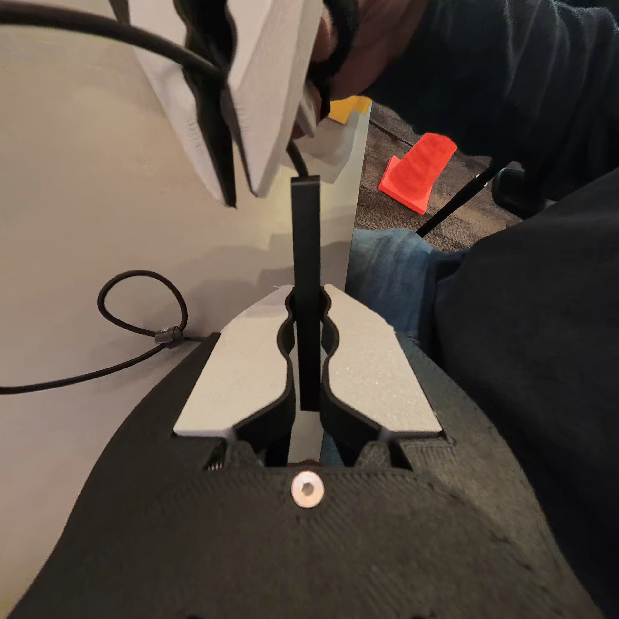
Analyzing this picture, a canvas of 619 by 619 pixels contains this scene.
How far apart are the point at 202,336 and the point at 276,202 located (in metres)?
0.17

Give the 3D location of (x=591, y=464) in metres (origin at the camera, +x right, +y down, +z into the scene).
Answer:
(0.149, 0.082, 0.137)

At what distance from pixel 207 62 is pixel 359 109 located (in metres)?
0.35

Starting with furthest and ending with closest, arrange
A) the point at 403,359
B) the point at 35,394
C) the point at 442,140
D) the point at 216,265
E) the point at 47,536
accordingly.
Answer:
1. the point at 442,140
2. the point at 216,265
3. the point at 35,394
4. the point at 47,536
5. the point at 403,359

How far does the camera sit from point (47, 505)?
16.0 cm

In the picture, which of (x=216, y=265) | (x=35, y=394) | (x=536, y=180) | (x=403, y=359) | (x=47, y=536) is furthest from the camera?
(x=536, y=180)

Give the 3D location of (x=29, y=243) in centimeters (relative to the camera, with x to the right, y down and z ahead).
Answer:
(-22.3, -5.3, 20.7)

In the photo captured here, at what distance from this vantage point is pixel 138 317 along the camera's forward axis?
212 mm

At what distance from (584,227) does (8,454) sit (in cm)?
41.4

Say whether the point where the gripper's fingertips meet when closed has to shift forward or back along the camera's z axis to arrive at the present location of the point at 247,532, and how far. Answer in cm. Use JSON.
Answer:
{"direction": "back", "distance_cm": 9.9}

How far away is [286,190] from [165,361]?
0.733 feet

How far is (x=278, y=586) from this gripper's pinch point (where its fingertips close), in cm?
11.6

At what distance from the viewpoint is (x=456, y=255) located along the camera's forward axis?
0.33 meters

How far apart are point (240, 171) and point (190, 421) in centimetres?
30.1

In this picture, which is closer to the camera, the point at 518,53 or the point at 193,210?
the point at 518,53

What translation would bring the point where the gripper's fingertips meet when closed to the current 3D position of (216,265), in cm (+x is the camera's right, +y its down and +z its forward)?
(-8.9, -3.2, 10.4)

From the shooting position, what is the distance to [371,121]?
163.0 cm

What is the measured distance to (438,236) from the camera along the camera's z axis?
4.741ft

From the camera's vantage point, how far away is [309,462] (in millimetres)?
209

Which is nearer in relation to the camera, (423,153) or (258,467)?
(258,467)

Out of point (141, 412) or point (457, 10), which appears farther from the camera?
point (457, 10)

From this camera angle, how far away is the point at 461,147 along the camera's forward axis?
0.827ft

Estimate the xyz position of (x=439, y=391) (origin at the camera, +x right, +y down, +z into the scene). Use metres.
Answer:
(0.036, 0.023, 0.072)

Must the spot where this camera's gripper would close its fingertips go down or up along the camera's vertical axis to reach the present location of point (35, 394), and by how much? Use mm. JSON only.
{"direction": "down", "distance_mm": 68}

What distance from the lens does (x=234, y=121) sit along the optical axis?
0.236 ft

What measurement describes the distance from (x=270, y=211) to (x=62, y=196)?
0.18 metres

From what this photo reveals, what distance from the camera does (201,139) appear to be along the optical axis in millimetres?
76
